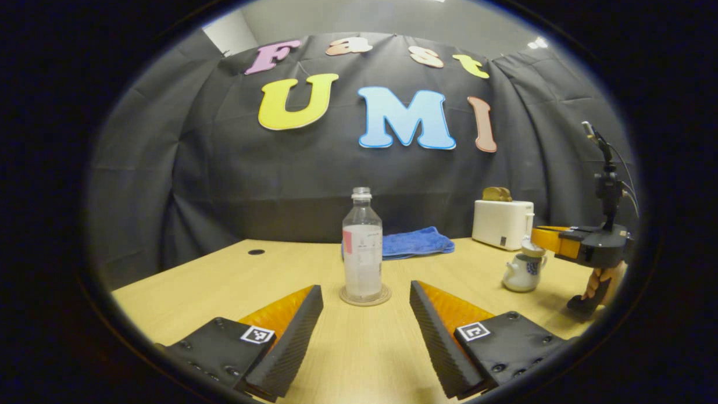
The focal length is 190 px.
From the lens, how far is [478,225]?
0.582m

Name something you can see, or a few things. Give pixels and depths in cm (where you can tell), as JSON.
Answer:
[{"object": "round coaster", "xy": [366, 302], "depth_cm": 26.6}, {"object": "white toaster", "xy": [502, 224], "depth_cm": 45.4}, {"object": "small white teapot", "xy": [519, 277]}, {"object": "wooden table", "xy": [220, 284], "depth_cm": 27.7}, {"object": "folded blue towel", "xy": [417, 242], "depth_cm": 54.2}, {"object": "uncapped clear water bottle", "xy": [363, 250]}]

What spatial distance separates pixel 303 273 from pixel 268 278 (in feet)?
0.284

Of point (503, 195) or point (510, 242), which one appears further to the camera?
point (503, 195)

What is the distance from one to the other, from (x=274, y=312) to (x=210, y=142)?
2.828ft

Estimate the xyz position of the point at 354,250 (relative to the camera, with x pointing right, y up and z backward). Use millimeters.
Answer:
(-7, -83, -267)

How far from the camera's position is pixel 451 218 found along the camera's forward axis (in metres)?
0.647

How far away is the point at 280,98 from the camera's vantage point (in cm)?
59.9

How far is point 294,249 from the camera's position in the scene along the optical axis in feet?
1.885

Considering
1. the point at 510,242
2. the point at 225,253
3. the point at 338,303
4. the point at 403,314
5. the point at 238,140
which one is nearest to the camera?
the point at 403,314

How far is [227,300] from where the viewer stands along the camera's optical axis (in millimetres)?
228

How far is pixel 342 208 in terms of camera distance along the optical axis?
0.629 meters

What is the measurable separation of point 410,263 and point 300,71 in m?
0.955

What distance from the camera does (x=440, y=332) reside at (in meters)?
0.066

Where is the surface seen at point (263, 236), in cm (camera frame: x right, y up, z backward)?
(-37.9, -15.1, -65.1)

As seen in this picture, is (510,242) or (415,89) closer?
(510,242)

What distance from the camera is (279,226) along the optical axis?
64.2 cm

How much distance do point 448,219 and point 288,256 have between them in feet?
1.907
